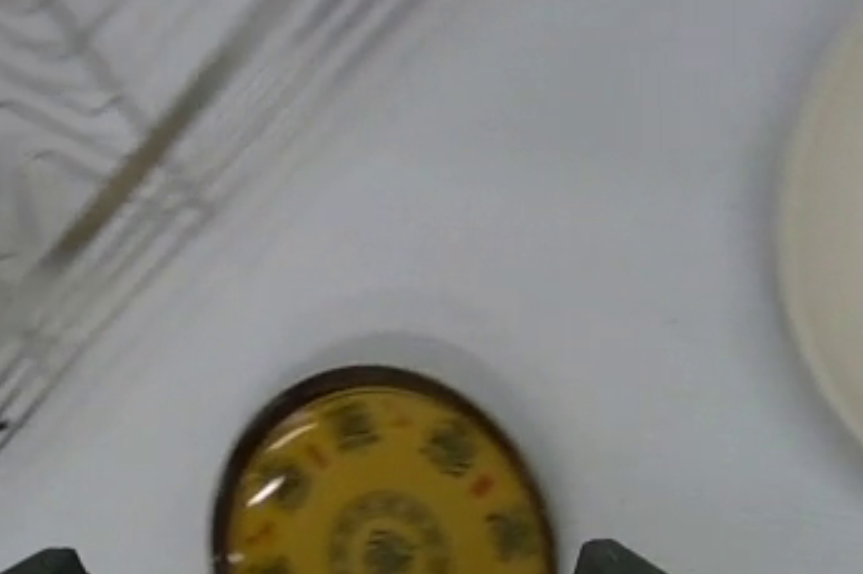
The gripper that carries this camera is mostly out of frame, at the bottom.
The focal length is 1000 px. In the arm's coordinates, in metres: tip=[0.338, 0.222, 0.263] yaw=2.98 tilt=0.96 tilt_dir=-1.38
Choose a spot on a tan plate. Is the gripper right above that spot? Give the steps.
Tan plate: pixel (385, 540)
Spot straight below the gripper: (635, 487)
Gap right in the image ≈ -0.097 m
Gap up in the image ≈ -0.022 m
Image right, in the arm's axes = (cos(yaw), sin(yaw)) = (cos(2.98), sin(2.98)) = (-0.987, 0.161)
Image up, in the arm's axes = (-sin(yaw), cos(yaw)) = (-0.161, -0.987)
Move = gap right × image right + gap up × image up = -0.097 × (-0.987, 0.161) + (-0.022) × (-0.161, -0.987) = (0.099, 0.006) m
Target = tip + move = (0.338, 0.222) + (0.099, 0.006) = (0.437, 0.228) m
Distance to move = √(0.099² + 0.006²) = 0.099 m
Lined up (within 0.02 m)? 0.099 ≥ 0.02, so no
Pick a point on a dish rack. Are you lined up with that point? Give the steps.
Dish rack: pixel (144, 1)
Spot straight below the gripper: (635, 487)
Gap right in the image ≈ -0.205 m
Gap up in the image ≈ 0.211 m
Image right, in the arm's axes = (cos(yaw), sin(yaw)) = (cos(2.98), sin(2.98)) = (-0.987, 0.161)
Image up, in the arm's axes = (-sin(yaw), cos(yaw)) = (-0.161, -0.987)
Move = gap right × image right + gap up × image up = -0.205 × (-0.987, 0.161) + 0.211 × (-0.161, -0.987) = (0.168, -0.241) m
Target = tip + move = (0.338, 0.222) + (0.168, -0.241) = (0.506, -0.019) m
Distance to move = √(0.168² + (-0.241)²) = 0.294 m
Lined up (within 0.02 m)? 0.294 ≥ 0.02, so no
